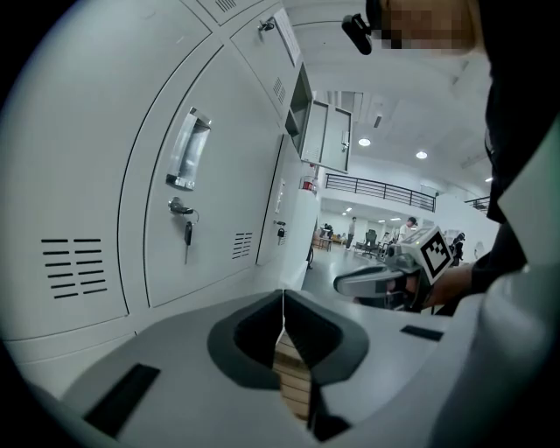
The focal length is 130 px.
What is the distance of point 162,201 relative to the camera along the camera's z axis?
12.9cm

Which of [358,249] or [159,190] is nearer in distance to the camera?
[159,190]

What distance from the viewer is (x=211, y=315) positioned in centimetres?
6.1

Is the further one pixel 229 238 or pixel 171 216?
pixel 229 238

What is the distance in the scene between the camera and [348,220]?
4.97 meters

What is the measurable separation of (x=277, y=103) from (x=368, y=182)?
645.2 centimetres

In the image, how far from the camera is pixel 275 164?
37.9cm

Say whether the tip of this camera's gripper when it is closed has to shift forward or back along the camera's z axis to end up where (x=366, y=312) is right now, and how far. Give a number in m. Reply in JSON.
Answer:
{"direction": "back", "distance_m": 0.052}

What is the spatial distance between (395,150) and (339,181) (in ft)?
9.01

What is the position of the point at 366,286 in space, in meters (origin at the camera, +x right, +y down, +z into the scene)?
(0.122, 0.090, 0.159)

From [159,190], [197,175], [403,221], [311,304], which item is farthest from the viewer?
[403,221]

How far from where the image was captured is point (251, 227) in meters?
0.33

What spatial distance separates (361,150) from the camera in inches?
187.47

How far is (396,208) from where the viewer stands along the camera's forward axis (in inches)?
180.60

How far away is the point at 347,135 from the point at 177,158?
831 mm

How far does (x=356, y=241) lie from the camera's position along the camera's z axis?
16.149ft

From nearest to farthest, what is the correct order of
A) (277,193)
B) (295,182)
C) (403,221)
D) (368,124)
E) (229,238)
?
(229,238)
(277,193)
(295,182)
(368,124)
(403,221)

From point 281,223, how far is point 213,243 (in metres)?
0.23

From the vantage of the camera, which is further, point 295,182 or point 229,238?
point 295,182

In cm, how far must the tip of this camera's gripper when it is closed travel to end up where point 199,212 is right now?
16.8

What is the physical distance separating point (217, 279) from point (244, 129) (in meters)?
0.31

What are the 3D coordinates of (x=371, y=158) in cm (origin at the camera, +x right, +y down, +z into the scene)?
(398.1, -284.3, 477.1)

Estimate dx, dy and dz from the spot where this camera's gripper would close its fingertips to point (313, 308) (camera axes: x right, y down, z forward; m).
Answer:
(0.012, -0.003, -0.041)

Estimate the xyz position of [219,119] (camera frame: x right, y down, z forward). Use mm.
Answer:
(-98, -168, 169)

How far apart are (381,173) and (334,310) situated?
6761 mm

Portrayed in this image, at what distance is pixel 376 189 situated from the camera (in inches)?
195.07

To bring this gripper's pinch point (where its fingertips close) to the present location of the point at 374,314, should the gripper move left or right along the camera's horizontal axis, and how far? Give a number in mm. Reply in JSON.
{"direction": "right", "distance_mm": 43}
